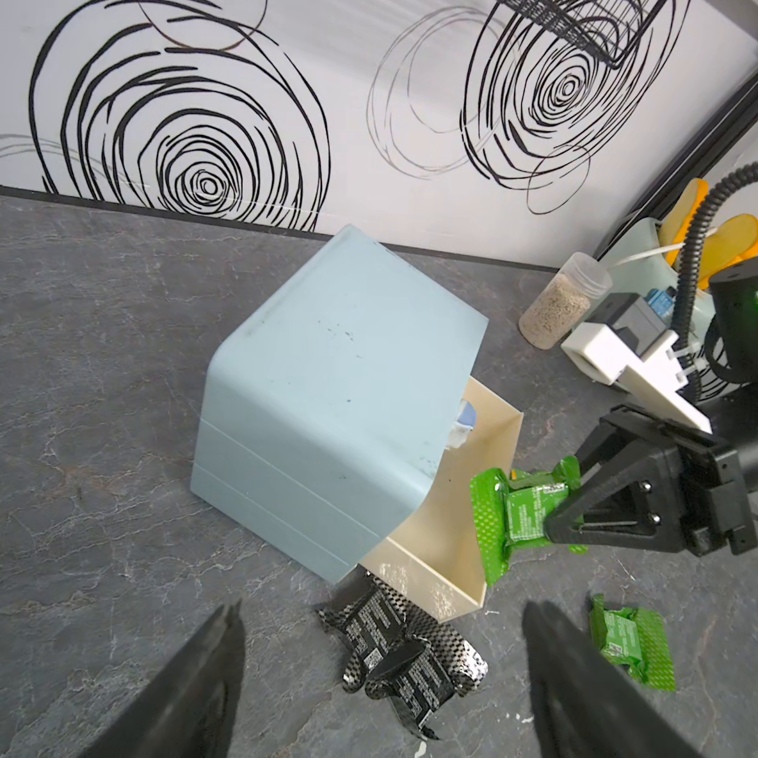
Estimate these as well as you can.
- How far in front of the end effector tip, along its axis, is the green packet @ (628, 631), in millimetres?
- approx. 199 mm
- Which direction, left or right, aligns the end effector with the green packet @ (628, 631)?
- right
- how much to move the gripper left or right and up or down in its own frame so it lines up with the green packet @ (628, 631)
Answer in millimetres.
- 232 mm right, 296 mm down
